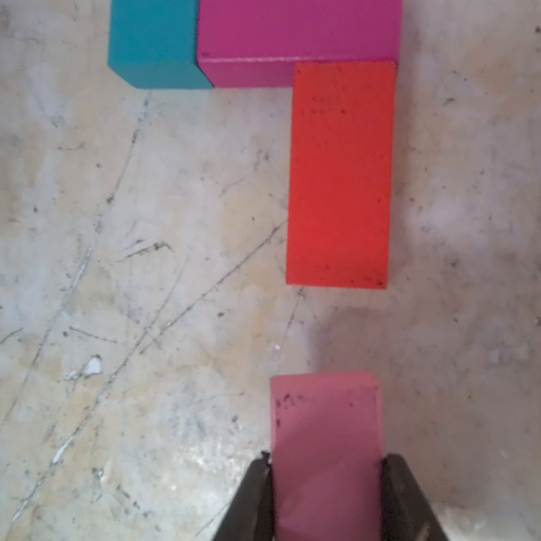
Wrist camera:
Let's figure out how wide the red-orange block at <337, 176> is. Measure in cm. Looks like 2.9cm.
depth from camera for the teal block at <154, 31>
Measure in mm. Around 109mm.
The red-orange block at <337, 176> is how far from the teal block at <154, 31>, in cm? It's about 7.1cm.
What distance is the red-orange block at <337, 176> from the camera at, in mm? The red-orange block at <337, 176> sits about 102mm away.
